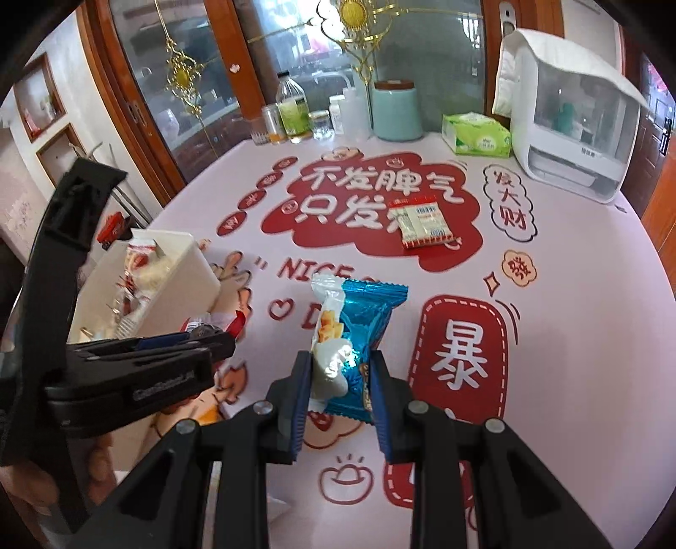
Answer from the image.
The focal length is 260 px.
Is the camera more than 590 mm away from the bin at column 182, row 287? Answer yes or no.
No
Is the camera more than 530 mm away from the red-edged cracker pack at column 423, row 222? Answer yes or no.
No
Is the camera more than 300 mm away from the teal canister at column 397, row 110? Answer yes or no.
Yes
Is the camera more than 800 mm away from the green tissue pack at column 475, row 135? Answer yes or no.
No
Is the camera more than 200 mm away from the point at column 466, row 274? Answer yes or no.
Yes
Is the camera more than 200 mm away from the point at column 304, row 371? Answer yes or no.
No
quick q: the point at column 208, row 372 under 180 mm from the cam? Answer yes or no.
Yes
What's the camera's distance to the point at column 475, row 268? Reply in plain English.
The point at column 475, row 268 is at a depth of 270 mm.
